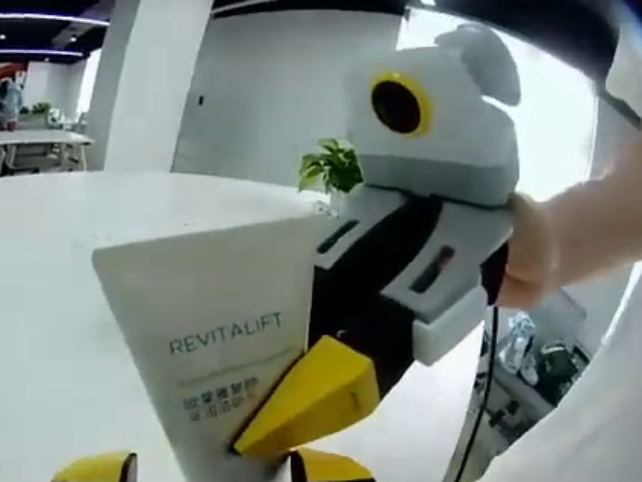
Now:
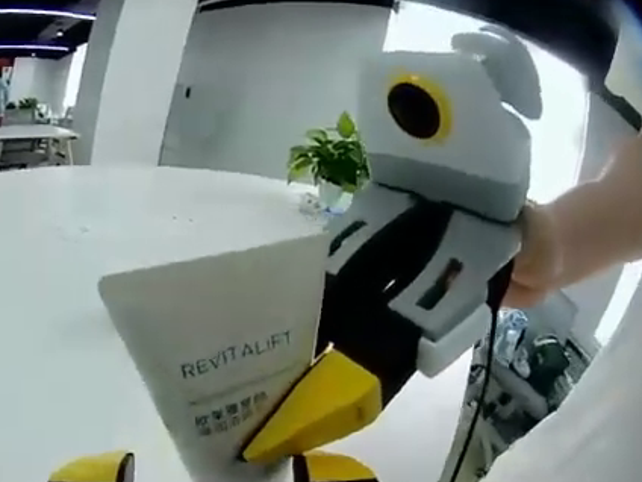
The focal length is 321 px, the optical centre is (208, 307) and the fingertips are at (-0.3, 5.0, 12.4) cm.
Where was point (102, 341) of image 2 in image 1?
[110, 345]
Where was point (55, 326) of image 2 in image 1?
[66, 329]
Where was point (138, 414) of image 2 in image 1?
[144, 419]
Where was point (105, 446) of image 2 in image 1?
[109, 448]
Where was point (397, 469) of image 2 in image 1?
[399, 477]
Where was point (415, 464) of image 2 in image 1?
[417, 471]
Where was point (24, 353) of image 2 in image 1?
[37, 356]
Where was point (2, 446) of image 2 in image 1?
[15, 445]
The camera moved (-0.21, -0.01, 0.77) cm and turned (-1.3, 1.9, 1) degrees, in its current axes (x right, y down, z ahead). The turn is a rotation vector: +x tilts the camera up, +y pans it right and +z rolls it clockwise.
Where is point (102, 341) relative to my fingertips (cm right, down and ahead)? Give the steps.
Match in image 1: (110, 345)
Lens distortion: small
Without the rotation = (110, 345) rotated by (1.3, -1.9, -1) degrees = (99, 340)
Shift in x = 99 − 102 = -3 px, too small to triangulate
Estimated depth ≈ 29.5 cm
Right of the camera ≈ -10.2 cm
Down from the camera ≈ 3.3 cm
From the fingertips = (right, down, depth) − fingertips = (-10.2, 3.3, 29.5) − (-0.3, 5.0, 12.4) = (-9.9, -1.7, 17.1) cm
Between the fingers? no
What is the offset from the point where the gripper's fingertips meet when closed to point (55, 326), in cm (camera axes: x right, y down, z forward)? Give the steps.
Match in image 1: (66, 329)
Lens distortion: too large to triangulate
Estimated depth ≈ 29.6 cm
Right of the camera ≈ -15.4 cm
Down from the camera ≈ 2.0 cm
From the fingertips = (right, down, depth) − fingertips = (-15.4, 2.0, 29.6) − (-0.3, 5.0, 12.4) = (-15.1, -3.0, 17.2) cm
Between the fingers? no
